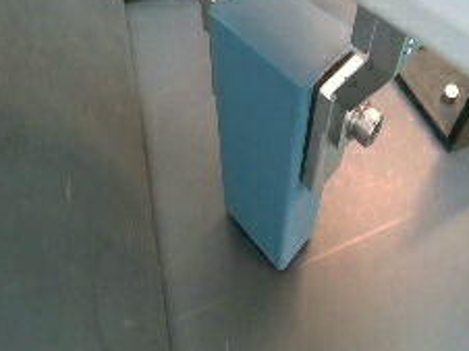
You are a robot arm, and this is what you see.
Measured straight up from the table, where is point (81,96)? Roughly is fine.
Its height is 4 cm.
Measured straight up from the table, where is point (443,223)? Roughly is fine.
It's 0 cm up.
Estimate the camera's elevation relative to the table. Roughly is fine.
It's 17 cm up.
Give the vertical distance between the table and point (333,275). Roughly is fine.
It's 0 cm up.
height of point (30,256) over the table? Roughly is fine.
It's 6 cm up.
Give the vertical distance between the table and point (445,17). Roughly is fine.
It's 14 cm up.
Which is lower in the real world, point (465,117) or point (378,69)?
Point (465,117) is lower.
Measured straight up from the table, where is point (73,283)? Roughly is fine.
It's 4 cm up.
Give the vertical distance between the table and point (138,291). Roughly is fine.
It's 2 cm up.
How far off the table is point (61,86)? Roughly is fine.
It's 5 cm up.
